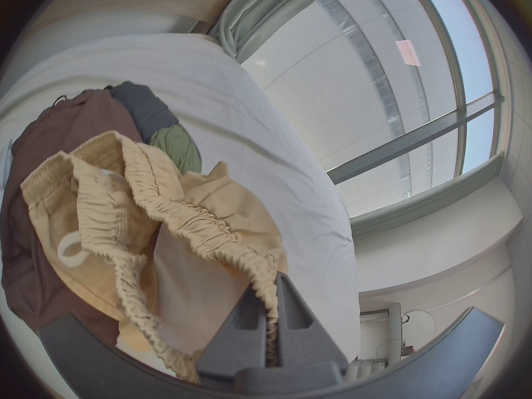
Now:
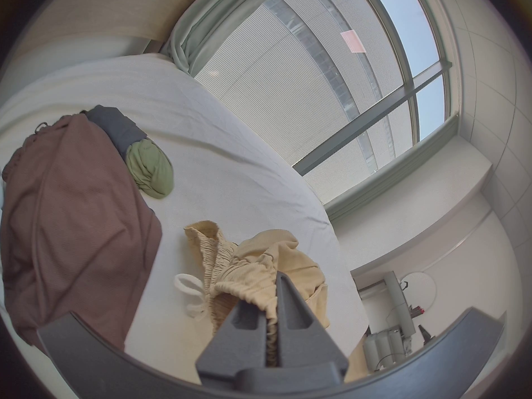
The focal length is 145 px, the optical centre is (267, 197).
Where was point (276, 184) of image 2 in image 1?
[308, 192]
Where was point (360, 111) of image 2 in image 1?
[405, 127]
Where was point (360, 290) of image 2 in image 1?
[362, 313]
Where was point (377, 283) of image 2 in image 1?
[380, 311]
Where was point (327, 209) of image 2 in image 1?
[352, 224]
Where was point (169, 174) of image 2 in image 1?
[197, 168]
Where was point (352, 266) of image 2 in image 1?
[362, 288]
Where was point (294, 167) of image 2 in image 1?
[329, 173]
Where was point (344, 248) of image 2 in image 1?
[359, 267]
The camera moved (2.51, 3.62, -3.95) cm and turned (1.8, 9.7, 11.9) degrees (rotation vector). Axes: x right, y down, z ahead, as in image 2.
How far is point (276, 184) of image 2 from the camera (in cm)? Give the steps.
In image 1: (308, 192)
Lens distortion: small
With the camera's turn undone = (308, 192) rotated by (-1.8, -9.7, -11.9) degrees = (281, 191)
Shift in y = 191 - 184 = 7 px, too small to triangulate
Estimated depth: about 79.3 cm
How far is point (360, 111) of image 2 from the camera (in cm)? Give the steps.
In image 1: (405, 127)
Lens distortion: too large to triangulate
Estimated depth: about 118.7 cm
